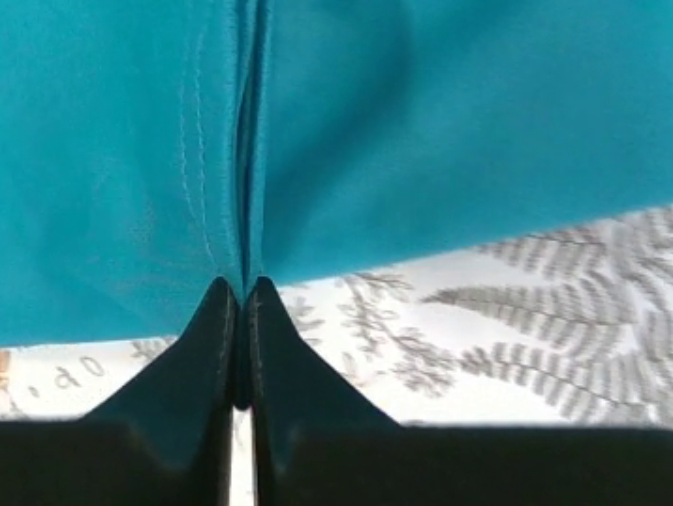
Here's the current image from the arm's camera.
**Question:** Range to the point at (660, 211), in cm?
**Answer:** 20 centimeters.

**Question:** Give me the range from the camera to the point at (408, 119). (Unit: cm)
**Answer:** 20 centimeters.

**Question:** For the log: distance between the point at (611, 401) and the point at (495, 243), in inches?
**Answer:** 2 inches.

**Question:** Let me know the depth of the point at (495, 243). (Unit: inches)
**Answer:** 8 inches.

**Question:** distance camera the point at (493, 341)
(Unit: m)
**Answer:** 0.22 meters.

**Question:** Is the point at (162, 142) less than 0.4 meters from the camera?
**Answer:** Yes.

